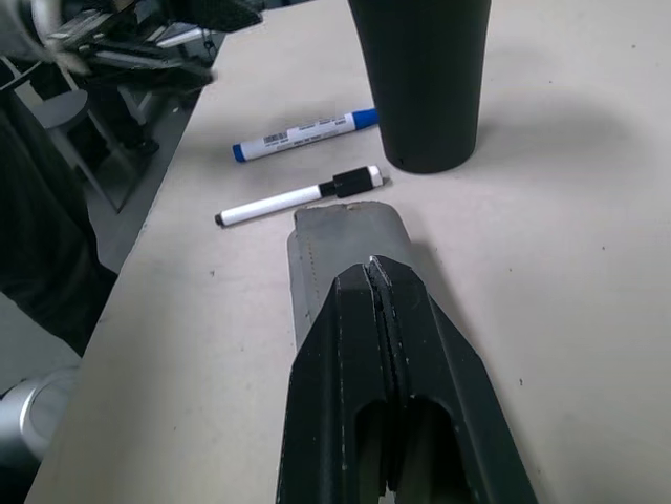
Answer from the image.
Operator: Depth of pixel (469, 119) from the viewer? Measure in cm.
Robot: Around 24.3cm.
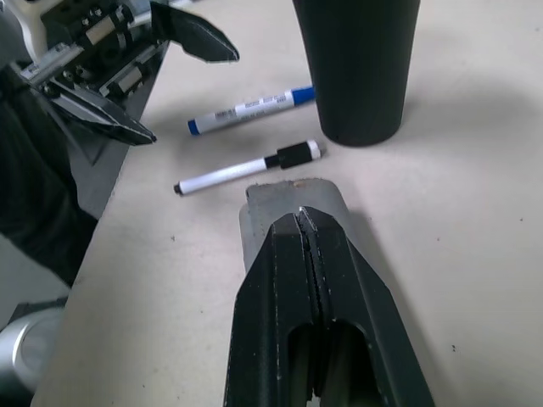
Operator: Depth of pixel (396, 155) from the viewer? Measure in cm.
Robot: Around 23.0cm.
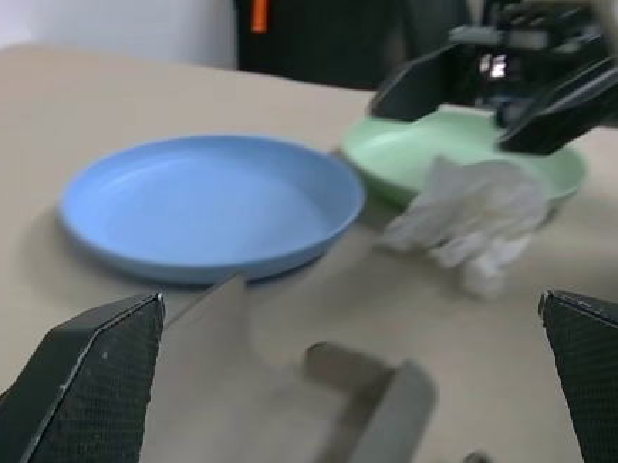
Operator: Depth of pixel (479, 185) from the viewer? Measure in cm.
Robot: Around 33.6cm.
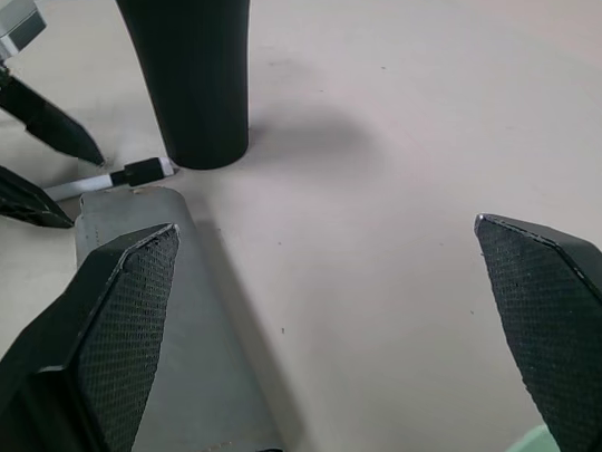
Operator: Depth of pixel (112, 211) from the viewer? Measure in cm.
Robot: Around 21.8cm.
